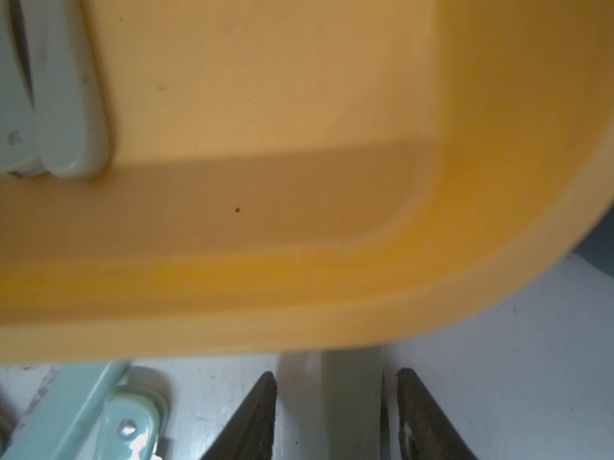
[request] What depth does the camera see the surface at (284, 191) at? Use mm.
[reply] Approx. 101 millimeters
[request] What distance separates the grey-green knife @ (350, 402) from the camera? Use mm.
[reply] Approx. 93 millimeters
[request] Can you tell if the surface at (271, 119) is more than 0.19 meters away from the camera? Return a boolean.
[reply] False
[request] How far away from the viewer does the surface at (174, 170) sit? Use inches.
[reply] Approx. 4.1 inches
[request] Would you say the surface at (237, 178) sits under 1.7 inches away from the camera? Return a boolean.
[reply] False
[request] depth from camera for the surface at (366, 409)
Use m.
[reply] Approx. 0.092 meters
